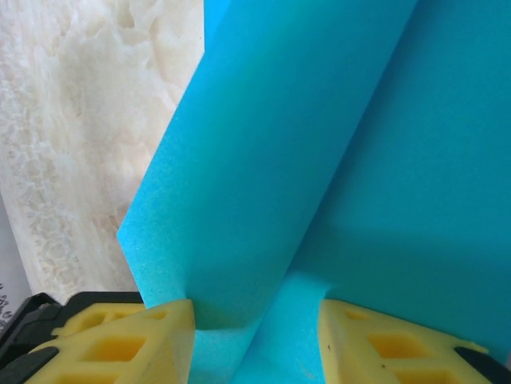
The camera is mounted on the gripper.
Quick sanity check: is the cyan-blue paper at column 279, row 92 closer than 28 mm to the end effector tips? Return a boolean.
False
